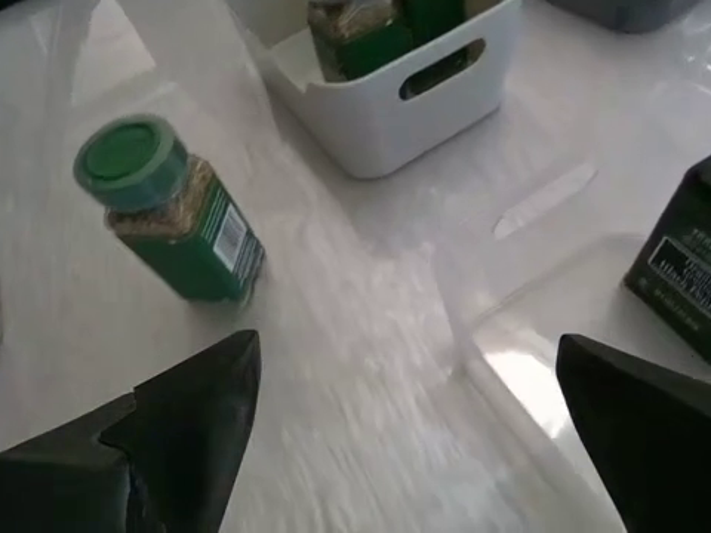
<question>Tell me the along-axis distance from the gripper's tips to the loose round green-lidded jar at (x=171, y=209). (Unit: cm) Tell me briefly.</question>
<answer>Around 10.6 centimetres forward.</answer>
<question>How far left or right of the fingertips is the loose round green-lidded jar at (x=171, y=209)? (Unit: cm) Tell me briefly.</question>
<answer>9.5 centimetres to the left or so.</answer>
